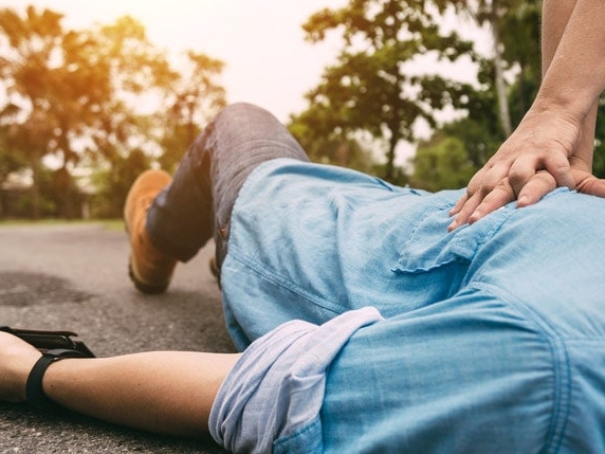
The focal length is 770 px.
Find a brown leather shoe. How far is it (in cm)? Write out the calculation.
Location: (140, 244)
Endpoints: (143, 173), (149, 293)
Size in pixels = √((149 − 143)² + (293 − 173)²) = 120 px
True size ≈ 24.4 cm
Distance = focal length × true size ÷ size in pixels = 770 × 24.4 ÷ 120 = 156.6 cm
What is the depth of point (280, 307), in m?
0.888
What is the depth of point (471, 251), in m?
0.731
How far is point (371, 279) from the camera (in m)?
0.807
